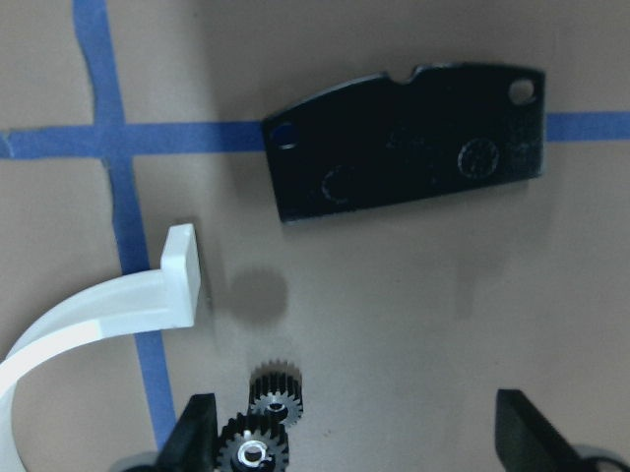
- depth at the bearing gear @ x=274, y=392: 7.0 inches
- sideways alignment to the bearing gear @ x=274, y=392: left 1.2 inches
